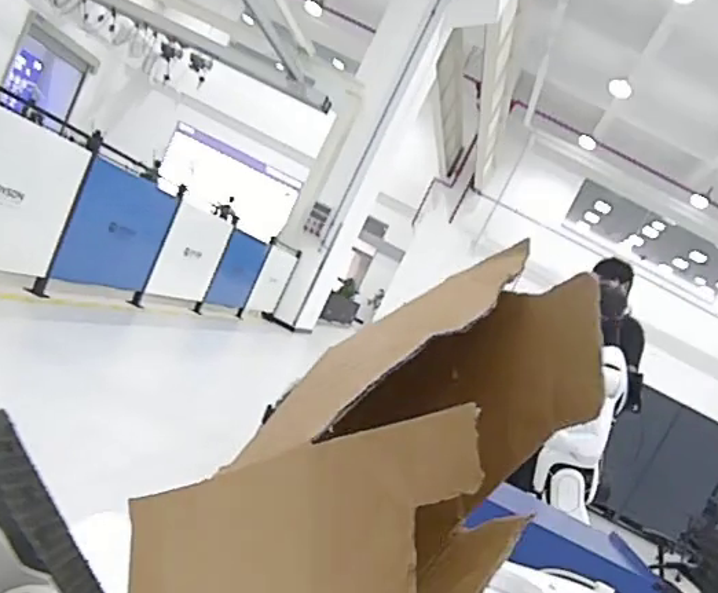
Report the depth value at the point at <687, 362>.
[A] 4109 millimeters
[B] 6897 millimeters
B
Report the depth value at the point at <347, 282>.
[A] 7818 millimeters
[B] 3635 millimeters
A
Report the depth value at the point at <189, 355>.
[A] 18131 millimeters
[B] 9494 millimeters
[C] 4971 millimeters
C
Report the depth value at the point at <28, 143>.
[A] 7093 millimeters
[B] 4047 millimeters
B
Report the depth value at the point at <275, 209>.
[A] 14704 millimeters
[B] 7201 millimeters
B
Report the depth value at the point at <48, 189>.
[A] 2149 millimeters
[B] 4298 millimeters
B
